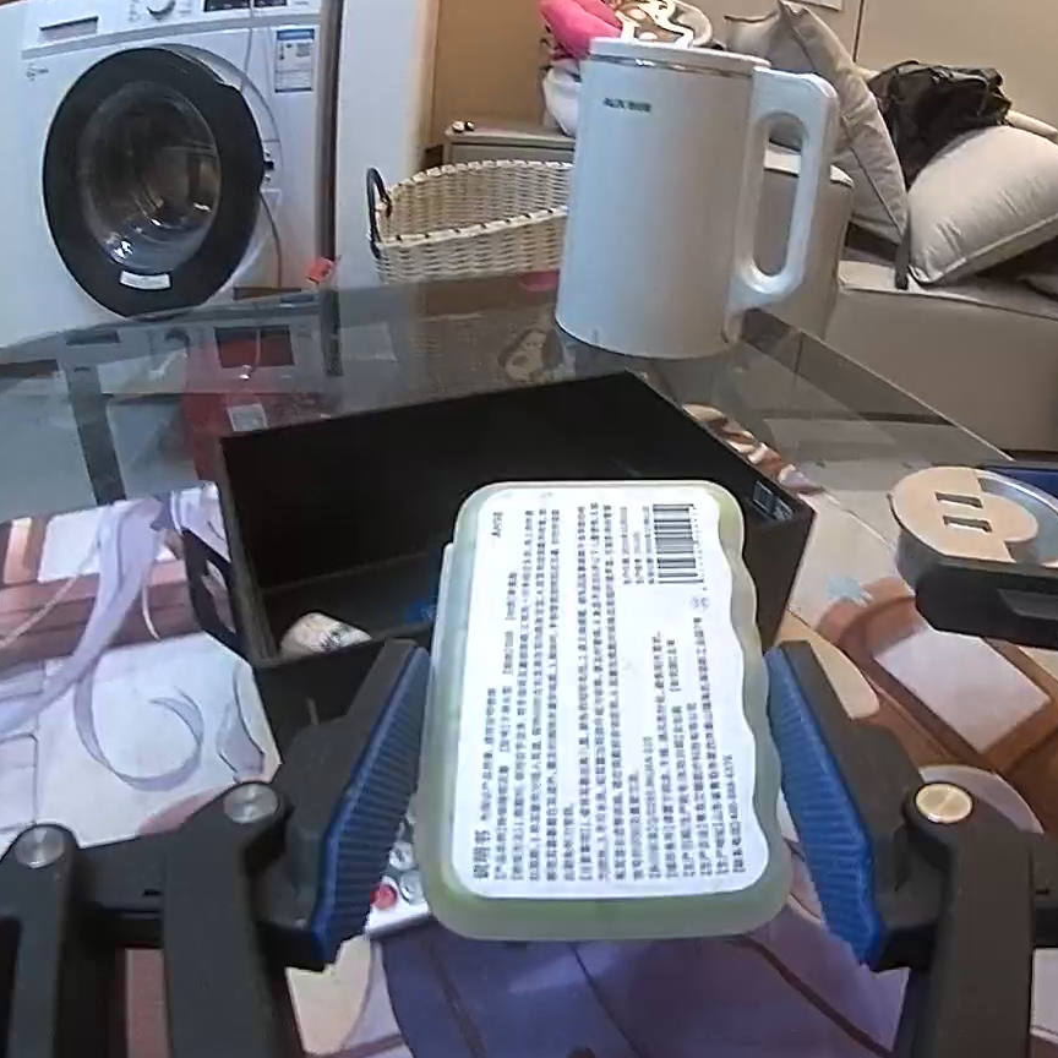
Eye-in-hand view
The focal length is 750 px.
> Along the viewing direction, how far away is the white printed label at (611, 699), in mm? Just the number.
109
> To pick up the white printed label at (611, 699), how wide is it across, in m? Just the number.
0.042
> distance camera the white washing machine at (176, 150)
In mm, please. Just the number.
1155
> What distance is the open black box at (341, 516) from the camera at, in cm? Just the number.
28.1
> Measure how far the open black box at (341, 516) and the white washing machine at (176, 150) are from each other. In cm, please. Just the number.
126.6
